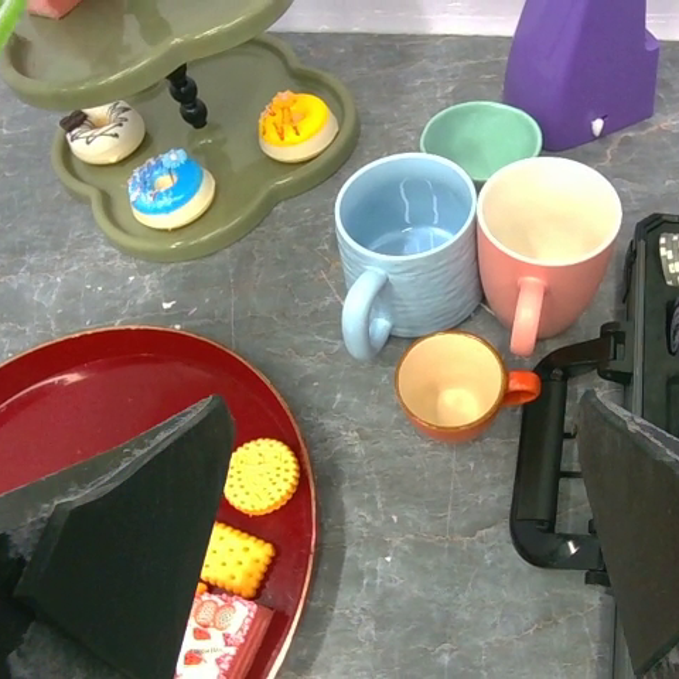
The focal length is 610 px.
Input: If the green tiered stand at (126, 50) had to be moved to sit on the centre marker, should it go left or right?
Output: right
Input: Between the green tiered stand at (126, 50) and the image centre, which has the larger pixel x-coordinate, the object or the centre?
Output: the centre
